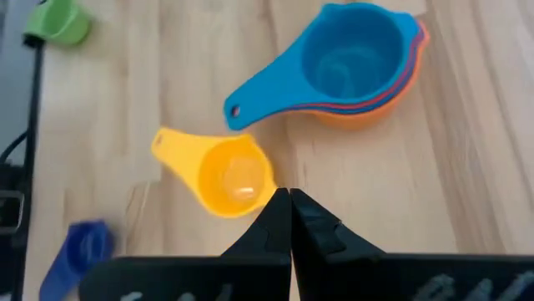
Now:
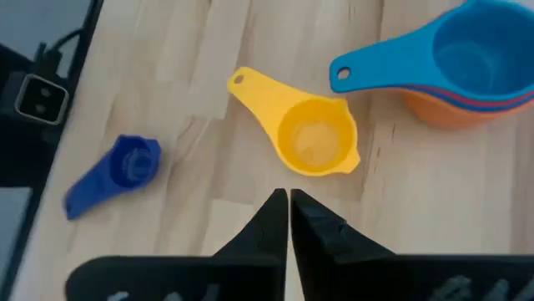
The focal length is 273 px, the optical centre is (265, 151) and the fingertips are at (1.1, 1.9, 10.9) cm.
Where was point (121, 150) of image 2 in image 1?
[75, 237]
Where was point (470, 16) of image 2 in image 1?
[330, 24]
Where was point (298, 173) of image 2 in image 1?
[224, 218]
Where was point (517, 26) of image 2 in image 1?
[372, 21]
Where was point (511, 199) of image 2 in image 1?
[438, 181]
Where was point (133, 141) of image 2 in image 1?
[83, 227]
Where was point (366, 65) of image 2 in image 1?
[251, 98]
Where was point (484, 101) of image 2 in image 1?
[360, 102]
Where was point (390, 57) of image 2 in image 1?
[268, 85]
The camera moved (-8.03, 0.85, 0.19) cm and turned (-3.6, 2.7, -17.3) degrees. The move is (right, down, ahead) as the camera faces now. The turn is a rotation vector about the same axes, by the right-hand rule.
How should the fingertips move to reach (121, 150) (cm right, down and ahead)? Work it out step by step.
In image 1: (75, 237)
Lens distortion: small
Corrected for the turn = (75, 237) rotated by (3.6, -2.7, 17.3) degrees = (43, 158)
Disparity in x = 43 − 121 = -78 px
Pixels from centre = 43 − 265 = -222 px
Depth = (focal length × move right − pixels from centre × move ahead) ÷ disparity = (273 × (-8.03) − (-222) × 0.19) ÷ (-78) = (-2192.19 − (-42.18)) ÷ (-78) = -2150.01 ÷ (-78) = 27.6 cm
Right of the camera ≈ -14.7 cm
Down from the camera ≈ -0.2 cm
Offset = (right, down, depth) − fingertips = (-14.7, -0.2, 27.6) − (1.1, 1.9, 10.9) = (-15.8, -2.1, 16.7) cm
Between the fingers? no
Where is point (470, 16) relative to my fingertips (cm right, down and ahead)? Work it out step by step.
In image 1: (330, 24)
Lens distortion: small
Corrected for the turn = (330, 24) rotated by (3.6, -2.7, 17.3) degrees = (356, 29)
Disparity in x = 356 − 470 = -114 px
Pixels from centre = 356 − 265 = 91 px
Depth = (focal length × move right − pixels from centre × move ahead) ÷ disparity = (273 × (-8.03) − 91 × 0.19) ÷ (-114) = (-2192.19 − 17.29) ÷ (-114) = -2209.48 ÷ (-114) = 19.4 cm
Right of the camera ≈ 14.8 cm
Down from the camera ≈ -9.8 cm
Offset = (right, down, depth) − fingertips = (14.8, -9.8, 19.4) − (1.1, 1.9, 10.9) = (13.7, -11.7, 8.5) cm
Between the fingers? no
